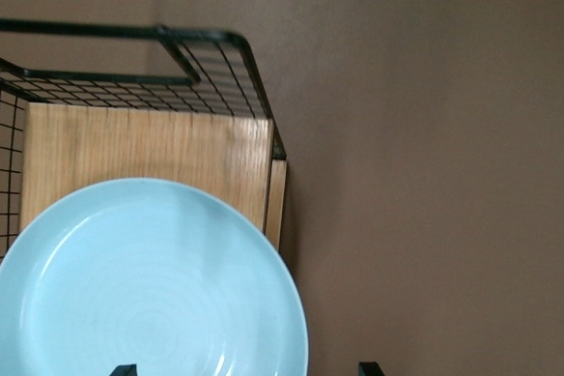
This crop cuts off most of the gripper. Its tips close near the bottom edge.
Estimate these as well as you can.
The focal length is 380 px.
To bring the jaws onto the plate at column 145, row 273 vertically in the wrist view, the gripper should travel 3.3 centimeters up.
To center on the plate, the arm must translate left.
